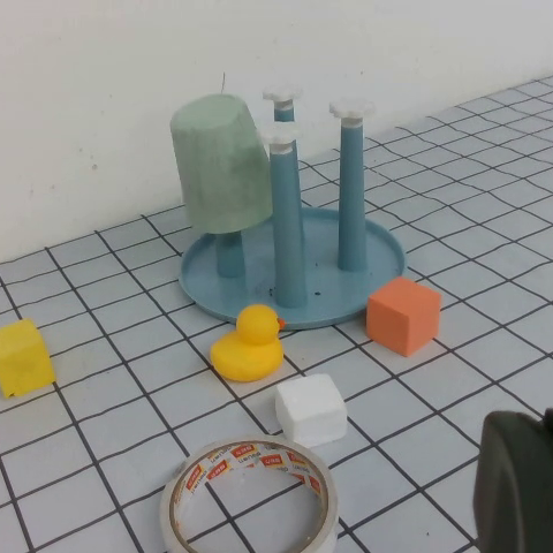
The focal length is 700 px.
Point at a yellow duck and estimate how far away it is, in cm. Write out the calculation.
Pixel: (247, 354)
Edge pixels: (226, 378), (277, 318)
Apparent span = sqrt((277 - 226)^2 + (378 - 318)^2) = 79 px
Real span: about 5.4 cm
Distance = focal length * real span / apparent span = 700 * 5.4 / 79 = 47.8 cm
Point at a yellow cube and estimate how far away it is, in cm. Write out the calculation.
Pixel: (16, 350)
Edge pixels: (7, 326), (32, 391)
Apparent span = sqrt((32 - 7)^2 + (391 - 326)^2) = 70 px
Real span: about 4.9 cm
Distance = focal length * real span / apparent span = 700 * 4.9 / 70 = 49.0 cm
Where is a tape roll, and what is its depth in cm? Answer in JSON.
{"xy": [270, 452], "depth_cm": 41.0}
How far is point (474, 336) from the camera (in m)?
0.511
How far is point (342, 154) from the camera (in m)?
0.538
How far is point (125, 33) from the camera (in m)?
0.651
